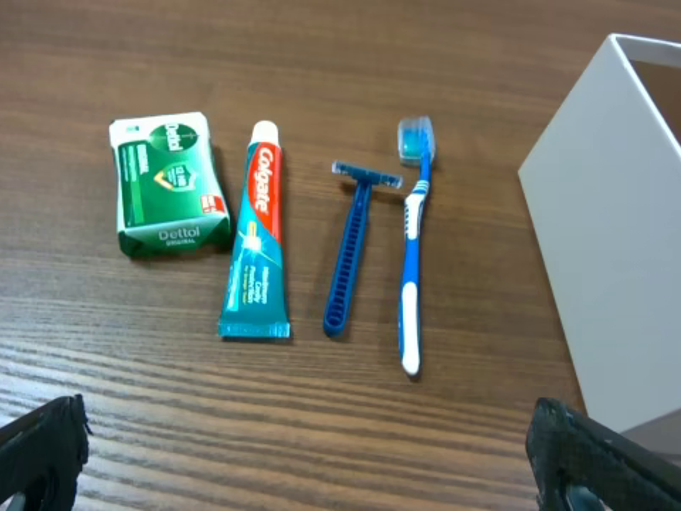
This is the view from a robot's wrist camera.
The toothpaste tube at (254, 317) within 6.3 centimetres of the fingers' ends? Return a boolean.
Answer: false
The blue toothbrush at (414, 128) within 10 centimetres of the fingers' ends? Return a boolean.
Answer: false
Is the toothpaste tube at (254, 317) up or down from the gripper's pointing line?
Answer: down
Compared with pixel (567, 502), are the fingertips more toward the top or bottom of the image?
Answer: top
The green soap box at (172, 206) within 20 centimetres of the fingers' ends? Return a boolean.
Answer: true
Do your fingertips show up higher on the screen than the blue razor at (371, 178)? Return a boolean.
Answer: false
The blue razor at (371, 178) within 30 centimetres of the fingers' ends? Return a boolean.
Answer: true
